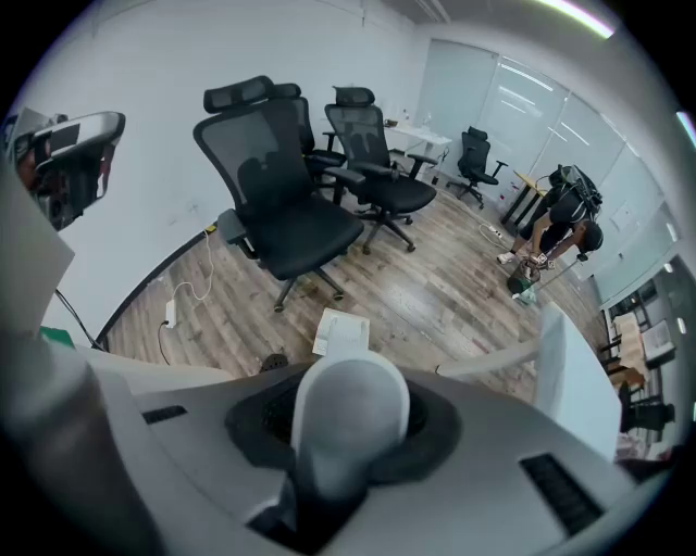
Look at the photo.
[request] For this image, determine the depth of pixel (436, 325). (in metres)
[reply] It's 0.982m away.
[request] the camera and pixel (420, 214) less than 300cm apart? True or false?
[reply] True.
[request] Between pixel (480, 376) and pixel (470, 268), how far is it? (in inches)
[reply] Close to 35.1in.
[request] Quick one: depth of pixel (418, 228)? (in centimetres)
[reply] Maybe 147.1cm.
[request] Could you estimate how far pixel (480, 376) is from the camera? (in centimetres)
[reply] About 80.5cm.
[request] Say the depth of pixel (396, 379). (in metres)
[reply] Maybe 0.074m.
